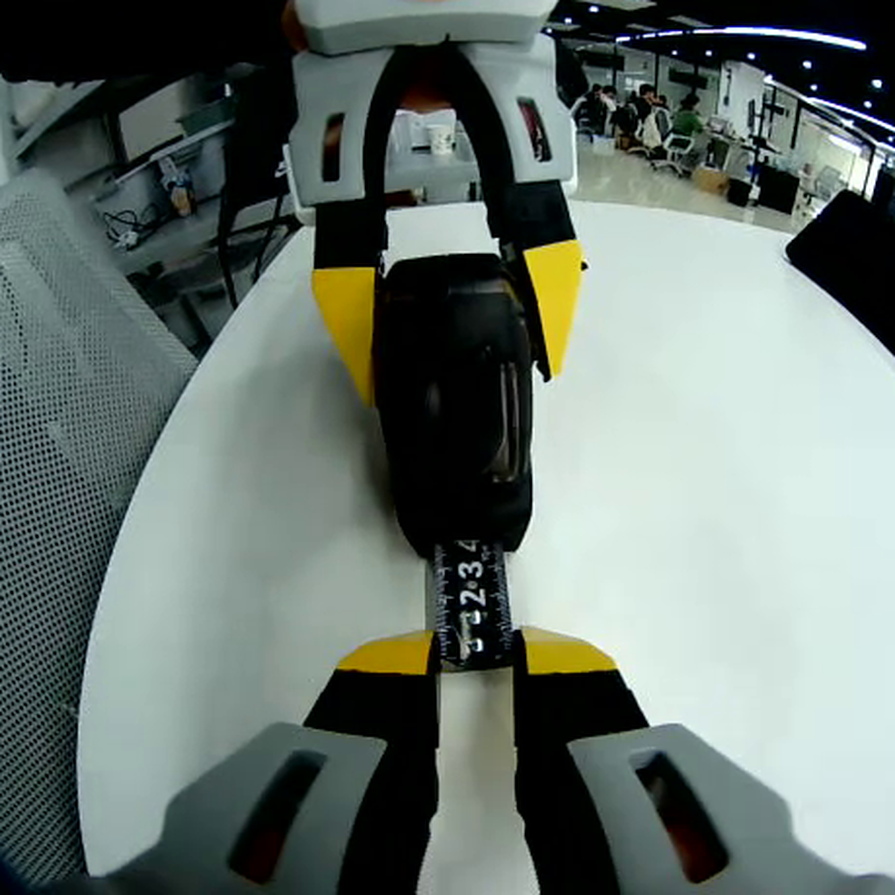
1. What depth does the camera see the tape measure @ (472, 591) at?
12.3 centimeters
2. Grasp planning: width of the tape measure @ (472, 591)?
2.2 centimeters
